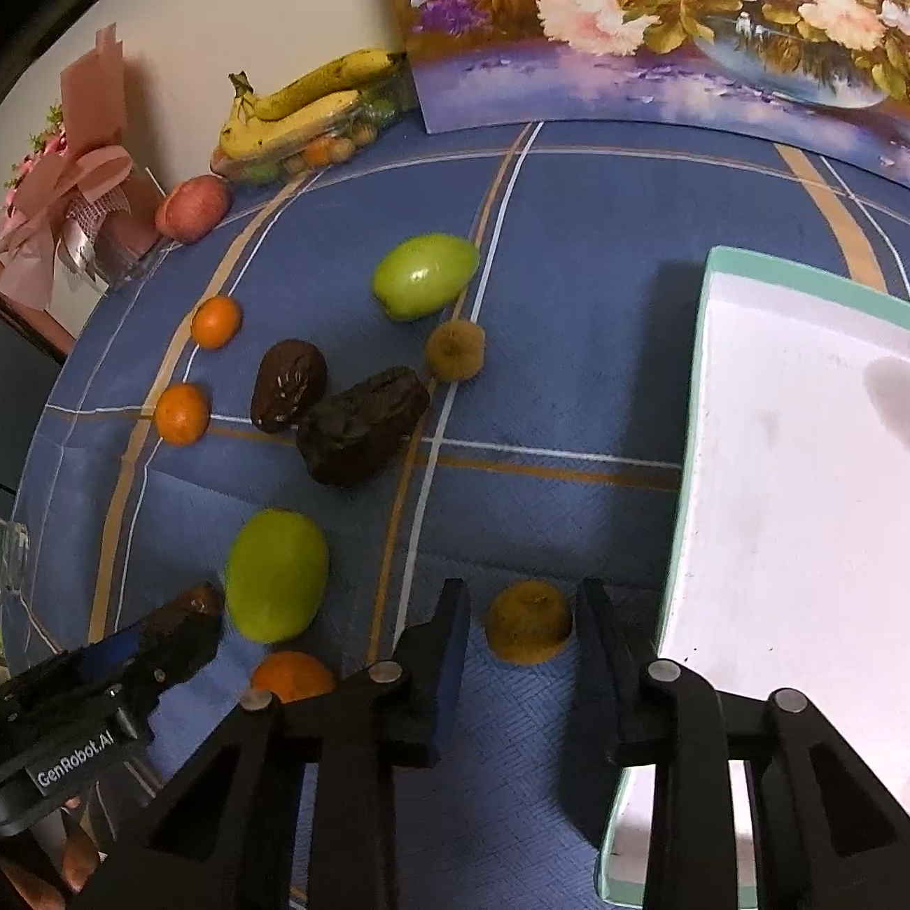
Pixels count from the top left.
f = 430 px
camera range to the tray at pixel (876, 544):
5 inches
the small round tan fruit at pixel (456, 346) depth estimate:
6 inches
grip width for the small round tan fruit at pixel (456, 346):
1 inch
3D dist the tray at pixel (876, 544) to the small round tan fruit at pixel (456, 346):
7 inches
sensor-to-large green fruit at pixel (276, 570) distance:
5 inches
